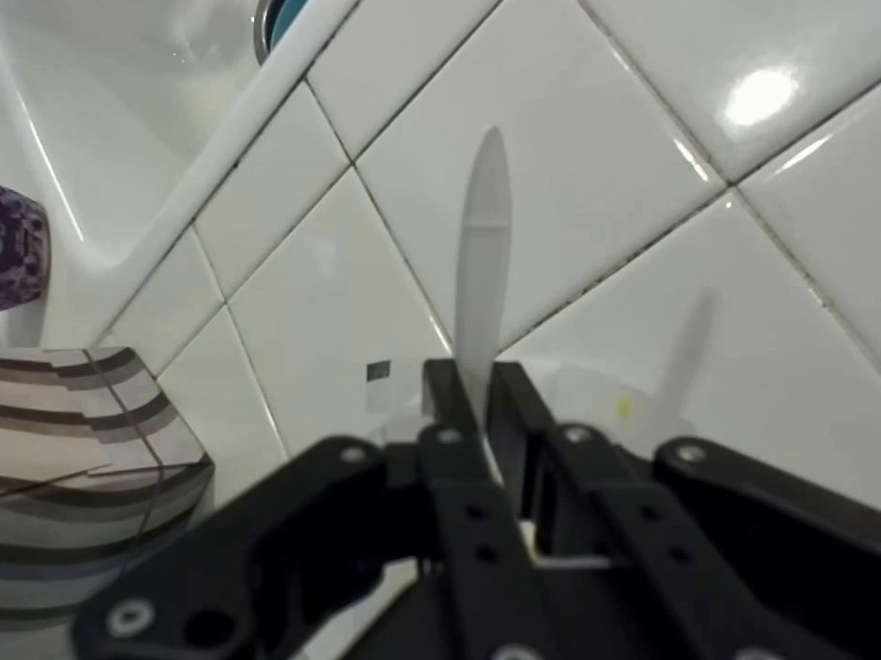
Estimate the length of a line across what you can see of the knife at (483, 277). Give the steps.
Physical span ≈ 1.3 cm
Edge pixels: (455, 274), (507, 280)
Span in pixels = √((507 - 455)² + (280 - 274)²) = 52 px
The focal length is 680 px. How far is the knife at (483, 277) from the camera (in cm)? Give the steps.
Depth = focal length · physical span / span in pixels = 680 · 1.3 / 52 = 17.0 cm
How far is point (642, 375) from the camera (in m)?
0.230
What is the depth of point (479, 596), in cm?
7.9
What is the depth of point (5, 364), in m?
0.368
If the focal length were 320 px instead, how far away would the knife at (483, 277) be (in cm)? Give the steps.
Depth = focal length · physical span / span in pixels = 320 · 1.3 / 52 = 8.0 cm
